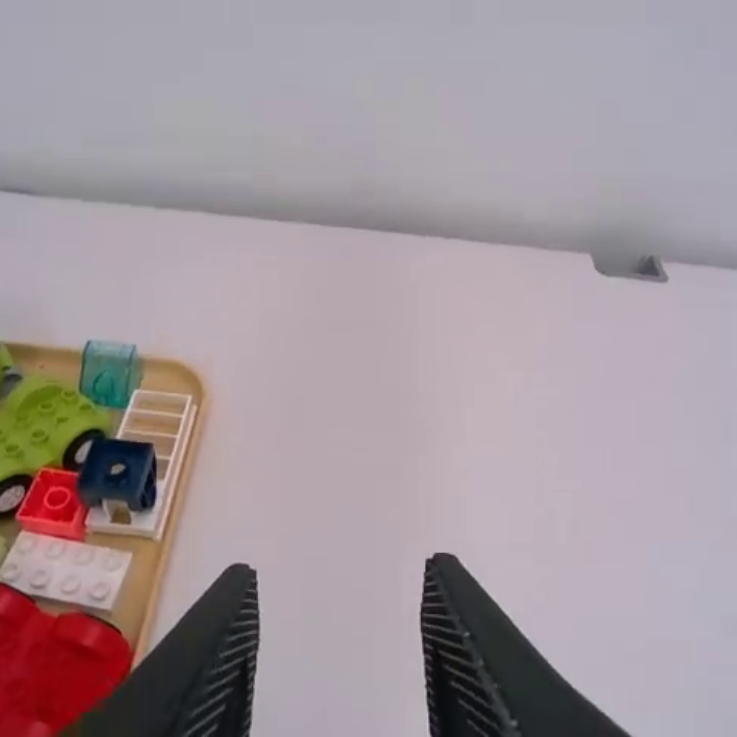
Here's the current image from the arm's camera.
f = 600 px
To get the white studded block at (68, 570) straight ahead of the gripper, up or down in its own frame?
In the end effector's frame, the vertical direction toward the white studded block at (68, 570) is down.
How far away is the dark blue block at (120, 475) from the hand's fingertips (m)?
From the fingertips, the distance to the dark blue block at (120, 475) comes to 0.241 m.
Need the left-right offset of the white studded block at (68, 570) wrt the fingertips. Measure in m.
The horizontal offset in the image from the tool tip to the white studded block at (68, 570) is 0.142 m left.
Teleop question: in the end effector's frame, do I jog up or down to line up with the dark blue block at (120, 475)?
For pointing at the dark blue block at (120, 475), the required vertical shift in the gripper's frame is down.
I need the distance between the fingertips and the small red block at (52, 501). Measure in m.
Distance from the claw tips to the small red block at (52, 501) is estimated at 0.277 m.
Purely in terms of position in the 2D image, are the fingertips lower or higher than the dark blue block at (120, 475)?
In the 2D image, the fingertips appear lower than the dark blue block at (120, 475).
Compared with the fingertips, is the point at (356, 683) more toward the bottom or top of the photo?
The point at (356, 683) is closer to the bottom edge than the fingertips.
